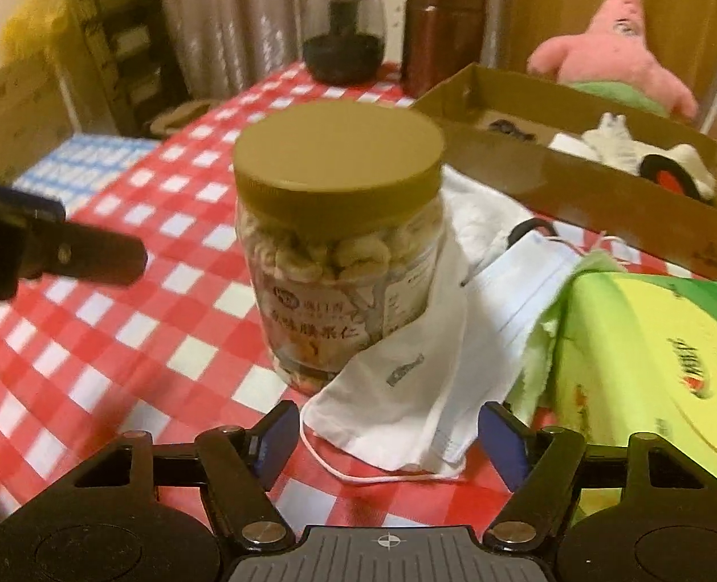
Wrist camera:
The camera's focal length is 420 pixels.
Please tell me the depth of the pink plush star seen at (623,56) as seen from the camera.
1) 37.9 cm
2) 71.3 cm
1
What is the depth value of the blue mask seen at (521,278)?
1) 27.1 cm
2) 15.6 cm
1
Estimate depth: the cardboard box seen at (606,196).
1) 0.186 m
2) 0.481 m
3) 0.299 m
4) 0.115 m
3
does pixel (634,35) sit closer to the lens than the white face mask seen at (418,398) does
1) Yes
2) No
2
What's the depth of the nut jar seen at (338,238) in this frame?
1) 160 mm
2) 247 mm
1
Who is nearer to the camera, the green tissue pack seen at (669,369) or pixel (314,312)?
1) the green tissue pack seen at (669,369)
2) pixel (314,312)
1
